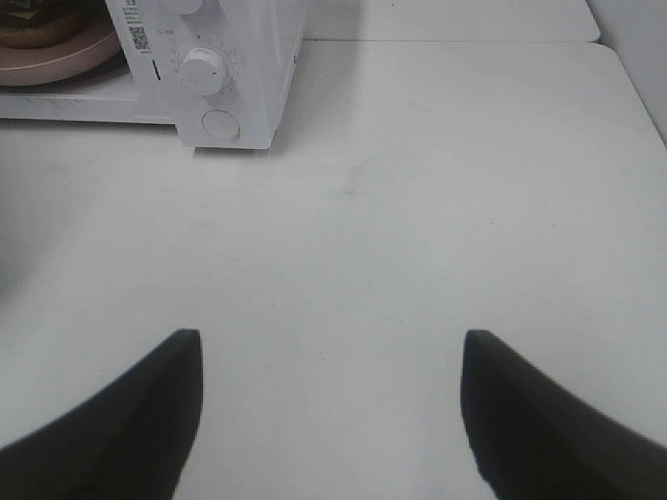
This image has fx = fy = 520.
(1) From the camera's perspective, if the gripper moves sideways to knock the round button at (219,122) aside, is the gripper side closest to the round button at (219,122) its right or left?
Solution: left
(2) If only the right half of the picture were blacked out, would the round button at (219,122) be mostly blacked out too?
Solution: no
